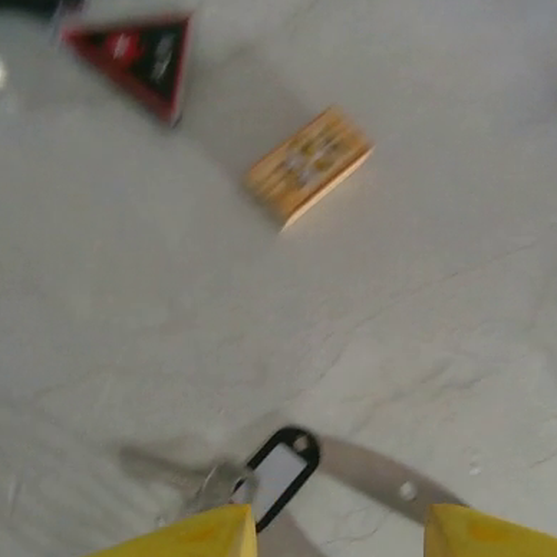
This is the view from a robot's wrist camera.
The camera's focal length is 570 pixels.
[request] Is the wooden block seen at (322, 154) over 56 mm across? Answer yes or no.
[reply] no
[request] Image-space vertical direction needed to move the wooden block seen at (322, 154) onto the triangular tag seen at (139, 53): up or down?
[reply] up
[request] right or left: where does the triangular tag have to go to get to the wooden block seen at (322, 154)?
[reply] right
